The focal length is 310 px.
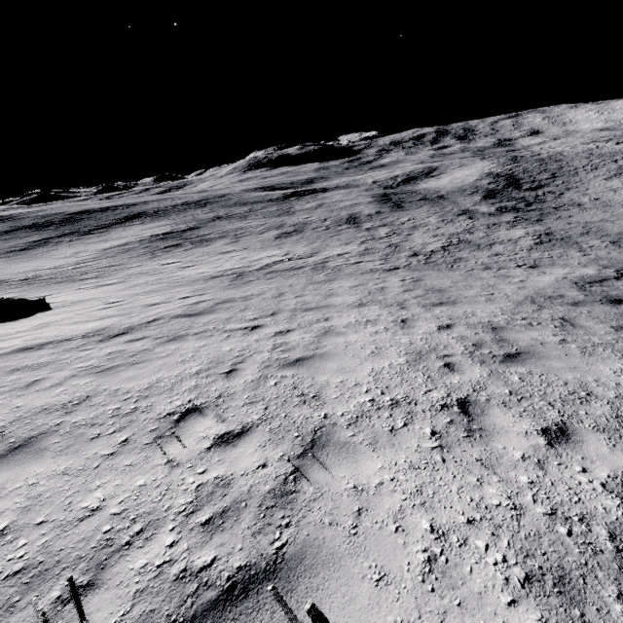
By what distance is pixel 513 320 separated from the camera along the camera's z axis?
8164mm

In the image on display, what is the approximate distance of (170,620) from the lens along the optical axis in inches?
87.5

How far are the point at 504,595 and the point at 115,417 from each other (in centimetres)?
519

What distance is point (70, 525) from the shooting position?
3.07 m

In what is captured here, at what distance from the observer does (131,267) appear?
24.5 metres

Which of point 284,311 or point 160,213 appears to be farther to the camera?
point 160,213

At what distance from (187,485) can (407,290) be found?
10.2 metres

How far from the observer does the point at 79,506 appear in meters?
3.28

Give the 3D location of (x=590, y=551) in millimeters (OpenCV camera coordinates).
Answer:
(2202, 1894, 2459)

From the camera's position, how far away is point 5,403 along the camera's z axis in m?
5.62

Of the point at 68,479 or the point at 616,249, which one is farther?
the point at 616,249

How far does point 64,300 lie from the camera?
51.3 feet

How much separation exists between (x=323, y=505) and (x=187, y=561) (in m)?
1.25

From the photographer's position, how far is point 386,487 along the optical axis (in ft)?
10.4

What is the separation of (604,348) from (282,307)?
8357 mm

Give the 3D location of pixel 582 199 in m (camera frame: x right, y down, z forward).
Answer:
(28.69, -11.90, 32.97)

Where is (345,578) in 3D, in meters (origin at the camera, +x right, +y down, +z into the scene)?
(0.26, 2.04, 2.38)

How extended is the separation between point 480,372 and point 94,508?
5750mm

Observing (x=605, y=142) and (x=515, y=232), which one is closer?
(x=515, y=232)

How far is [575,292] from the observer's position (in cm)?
1098

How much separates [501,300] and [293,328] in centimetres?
694

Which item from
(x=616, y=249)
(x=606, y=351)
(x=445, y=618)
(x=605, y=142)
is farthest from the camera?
(x=605, y=142)

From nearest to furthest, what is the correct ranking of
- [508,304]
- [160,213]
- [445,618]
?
[445,618], [508,304], [160,213]
